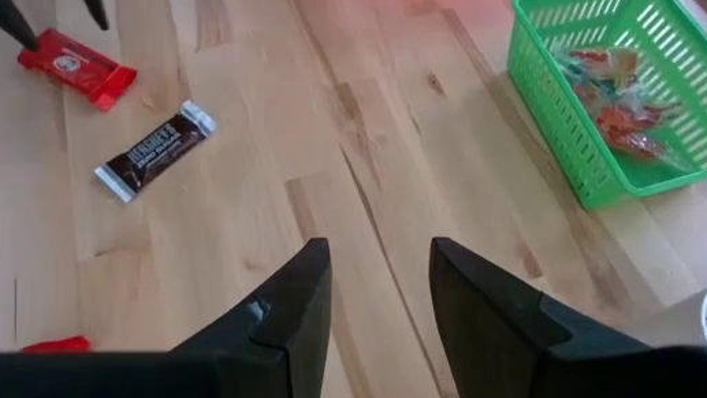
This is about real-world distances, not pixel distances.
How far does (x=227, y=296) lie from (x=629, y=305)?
0.774ft

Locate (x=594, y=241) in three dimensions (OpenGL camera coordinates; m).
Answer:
(0.151, -0.026, -0.281)

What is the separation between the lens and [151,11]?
348 mm

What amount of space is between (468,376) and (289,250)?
196 millimetres

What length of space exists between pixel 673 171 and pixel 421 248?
17.4 cm

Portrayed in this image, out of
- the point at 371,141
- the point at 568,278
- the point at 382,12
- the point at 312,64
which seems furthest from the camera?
the point at 382,12

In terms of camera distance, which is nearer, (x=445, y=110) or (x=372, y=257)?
(x=372, y=257)

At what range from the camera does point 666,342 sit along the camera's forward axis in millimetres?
206

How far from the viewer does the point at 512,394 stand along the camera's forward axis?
0.224 ft

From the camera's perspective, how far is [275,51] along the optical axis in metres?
0.336

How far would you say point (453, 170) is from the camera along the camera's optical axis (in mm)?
299

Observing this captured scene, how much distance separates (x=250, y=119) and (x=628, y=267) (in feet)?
0.858

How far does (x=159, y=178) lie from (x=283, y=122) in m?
0.090

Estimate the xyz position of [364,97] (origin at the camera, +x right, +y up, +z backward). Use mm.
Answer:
(8, 73, -321)

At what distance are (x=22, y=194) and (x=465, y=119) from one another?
297mm

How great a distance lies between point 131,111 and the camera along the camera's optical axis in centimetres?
30.8

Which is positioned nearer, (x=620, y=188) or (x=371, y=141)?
(x=620, y=188)

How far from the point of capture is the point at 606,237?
0.283 metres

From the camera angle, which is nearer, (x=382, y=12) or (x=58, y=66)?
(x=58, y=66)

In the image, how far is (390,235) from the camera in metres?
0.277

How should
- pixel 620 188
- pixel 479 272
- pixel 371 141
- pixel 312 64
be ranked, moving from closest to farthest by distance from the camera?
1. pixel 479 272
2. pixel 620 188
3. pixel 371 141
4. pixel 312 64

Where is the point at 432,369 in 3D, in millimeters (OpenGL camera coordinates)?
(43, -93, -246)

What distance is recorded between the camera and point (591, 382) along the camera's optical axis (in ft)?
0.164
